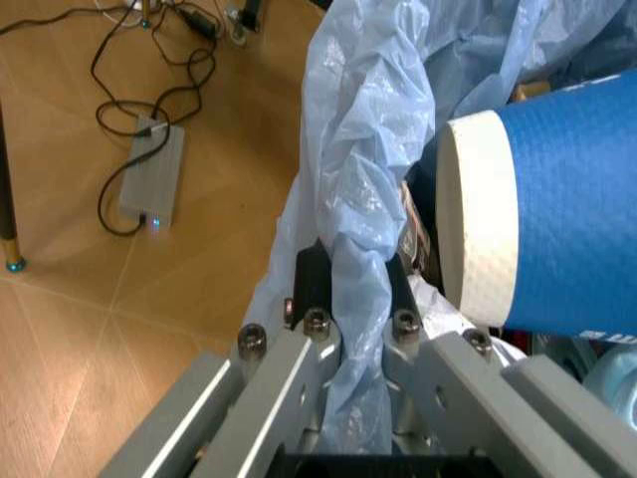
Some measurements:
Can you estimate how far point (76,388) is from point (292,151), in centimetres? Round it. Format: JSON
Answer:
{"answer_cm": 85}
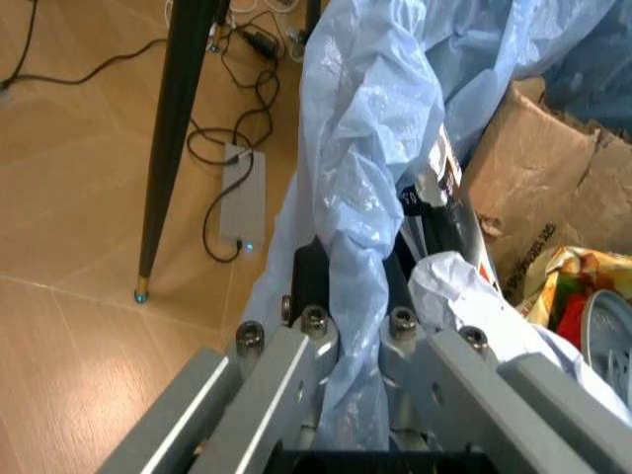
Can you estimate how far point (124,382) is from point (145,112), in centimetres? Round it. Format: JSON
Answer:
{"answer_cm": 63}
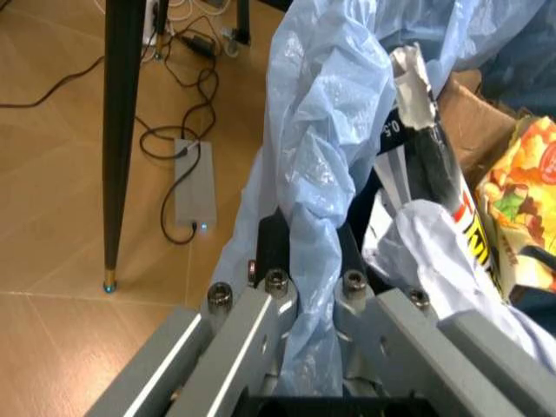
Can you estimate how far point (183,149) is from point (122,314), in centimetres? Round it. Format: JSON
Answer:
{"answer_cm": 46}
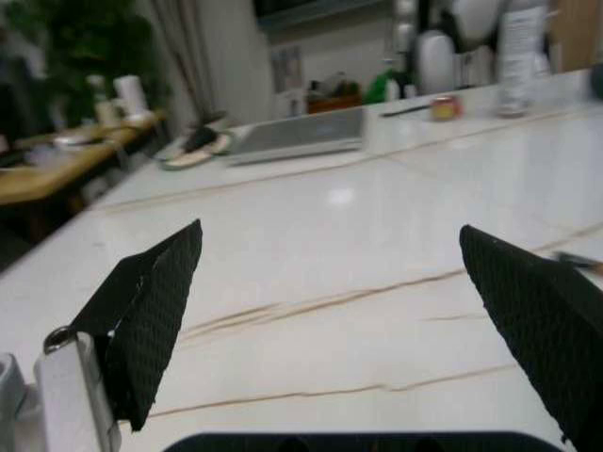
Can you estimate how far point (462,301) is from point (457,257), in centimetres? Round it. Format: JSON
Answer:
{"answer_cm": 6}
